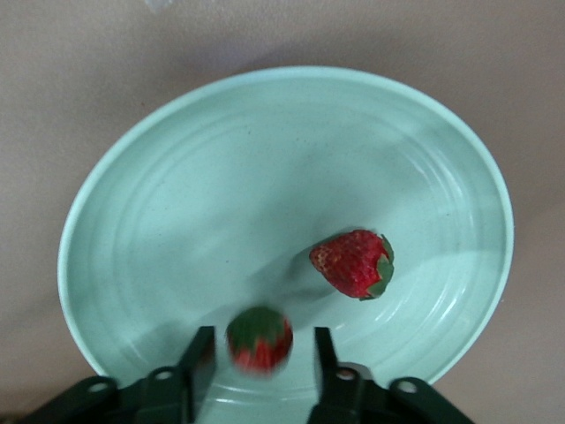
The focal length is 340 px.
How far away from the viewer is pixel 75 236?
126mm

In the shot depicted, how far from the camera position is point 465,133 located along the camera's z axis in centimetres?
12.8

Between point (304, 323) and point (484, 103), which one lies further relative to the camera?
point (304, 323)

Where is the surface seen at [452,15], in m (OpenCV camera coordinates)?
(0.066, -0.079, 0.133)

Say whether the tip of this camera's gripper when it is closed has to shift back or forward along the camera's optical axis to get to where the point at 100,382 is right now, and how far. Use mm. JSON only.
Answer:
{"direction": "back", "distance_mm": 57}

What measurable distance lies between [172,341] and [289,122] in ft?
0.409

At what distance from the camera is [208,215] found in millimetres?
153

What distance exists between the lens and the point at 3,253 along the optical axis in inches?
6.14

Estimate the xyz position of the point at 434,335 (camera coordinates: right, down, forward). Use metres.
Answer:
(0.083, 0.066, 0.189)

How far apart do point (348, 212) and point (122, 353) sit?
128 mm

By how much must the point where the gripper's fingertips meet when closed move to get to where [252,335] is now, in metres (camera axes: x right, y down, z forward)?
(-0.005, -0.006, -0.002)

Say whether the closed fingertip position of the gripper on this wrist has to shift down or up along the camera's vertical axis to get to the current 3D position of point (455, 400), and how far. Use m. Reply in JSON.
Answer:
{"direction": "down", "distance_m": 0.072}

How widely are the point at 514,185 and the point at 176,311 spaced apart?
18.2cm

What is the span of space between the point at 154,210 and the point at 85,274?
3.8 centimetres

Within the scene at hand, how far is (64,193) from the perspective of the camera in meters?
0.147

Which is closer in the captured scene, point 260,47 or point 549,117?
point 260,47

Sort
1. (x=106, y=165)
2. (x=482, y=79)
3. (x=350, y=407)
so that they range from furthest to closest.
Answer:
(x=482, y=79)
(x=106, y=165)
(x=350, y=407)

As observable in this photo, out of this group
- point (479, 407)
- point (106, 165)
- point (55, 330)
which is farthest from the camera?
point (479, 407)

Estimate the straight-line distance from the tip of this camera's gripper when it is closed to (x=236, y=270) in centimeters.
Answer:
3.8

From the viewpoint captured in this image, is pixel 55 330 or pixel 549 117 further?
pixel 55 330

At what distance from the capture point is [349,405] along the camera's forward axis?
95 millimetres

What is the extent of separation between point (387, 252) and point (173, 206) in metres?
0.096

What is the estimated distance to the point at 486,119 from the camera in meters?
0.154

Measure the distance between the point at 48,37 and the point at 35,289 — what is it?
0.116 metres

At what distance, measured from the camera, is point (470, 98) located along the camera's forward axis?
0.149 m

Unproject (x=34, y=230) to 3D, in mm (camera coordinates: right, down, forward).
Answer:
(-113, 6, 152)

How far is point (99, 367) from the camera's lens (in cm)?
15.2
